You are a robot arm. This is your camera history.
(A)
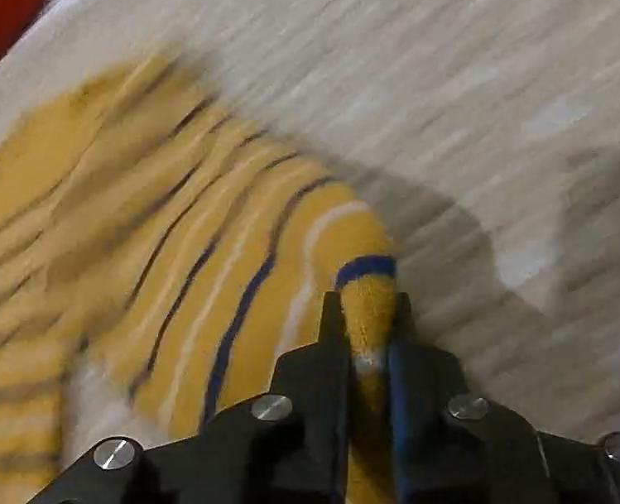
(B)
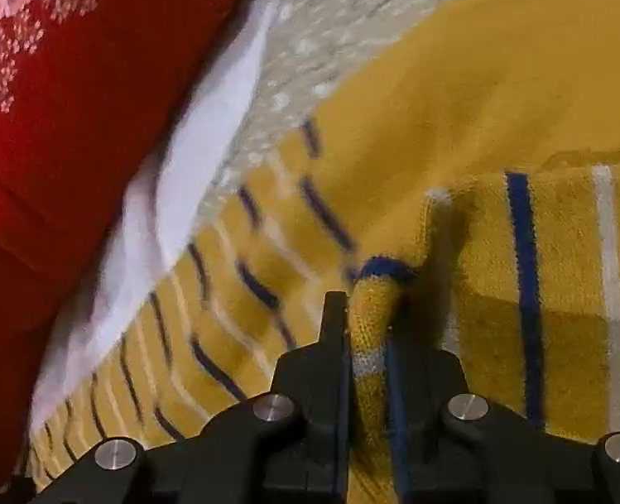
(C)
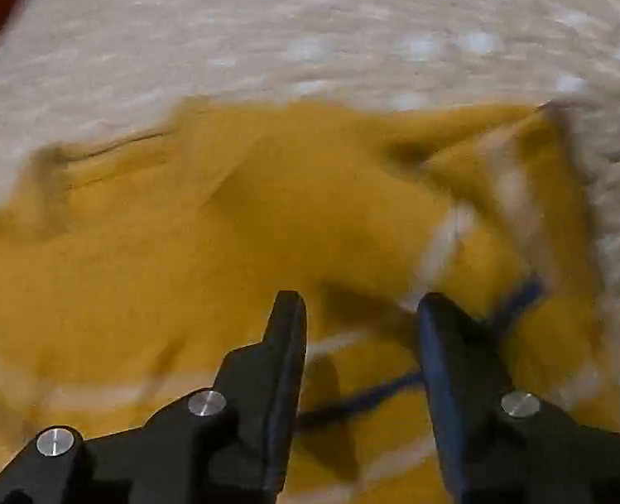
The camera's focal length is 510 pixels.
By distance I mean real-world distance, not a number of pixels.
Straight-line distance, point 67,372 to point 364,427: 0.14 m.
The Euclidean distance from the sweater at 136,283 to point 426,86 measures 0.14 m.
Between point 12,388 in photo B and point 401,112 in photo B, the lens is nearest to point 401,112 in photo B.
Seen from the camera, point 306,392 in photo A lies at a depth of 0.09 m.
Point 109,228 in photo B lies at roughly 0.30 m from the camera.
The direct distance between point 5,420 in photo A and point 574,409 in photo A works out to 0.30 m.
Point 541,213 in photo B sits 0.11 m from the camera.
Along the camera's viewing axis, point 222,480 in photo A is 0.07 m out.
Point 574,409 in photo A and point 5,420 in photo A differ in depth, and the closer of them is point 574,409 in photo A.
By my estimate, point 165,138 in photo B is 0.29 m from the camera.
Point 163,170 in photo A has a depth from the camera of 0.27 m.
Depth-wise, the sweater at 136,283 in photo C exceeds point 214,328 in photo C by 0.03 m.
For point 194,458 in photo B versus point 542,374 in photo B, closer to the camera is point 194,458 in photo B.
